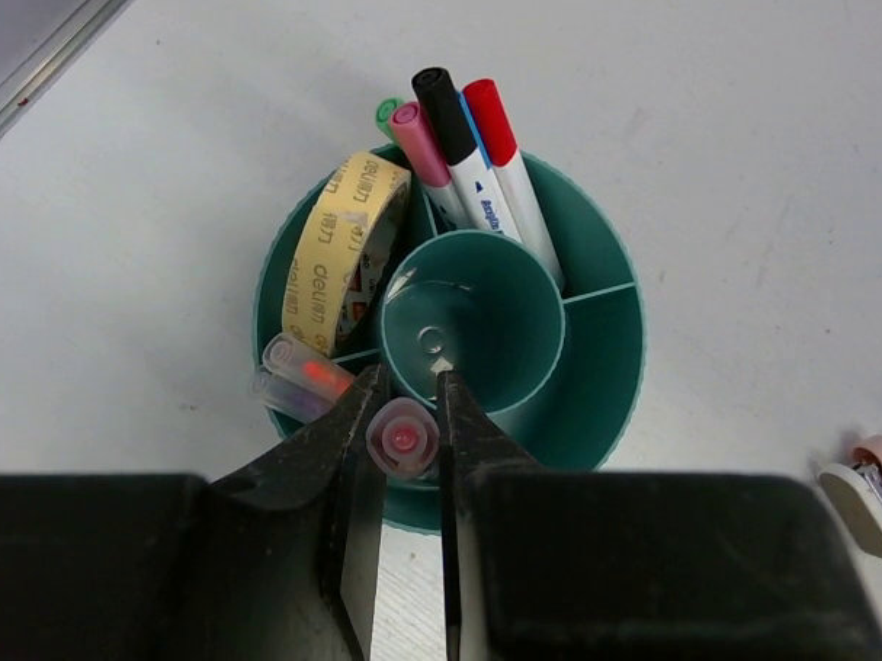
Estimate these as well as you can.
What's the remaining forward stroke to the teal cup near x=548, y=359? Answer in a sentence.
The forward distance from the fingertips along the gripper's pointing direction to the teal cup near x=548, y=359 is 31mm.

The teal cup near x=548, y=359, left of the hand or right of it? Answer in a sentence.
Aligning the TCP with the teal cup near x=548, y=359 requires a shift to the right.

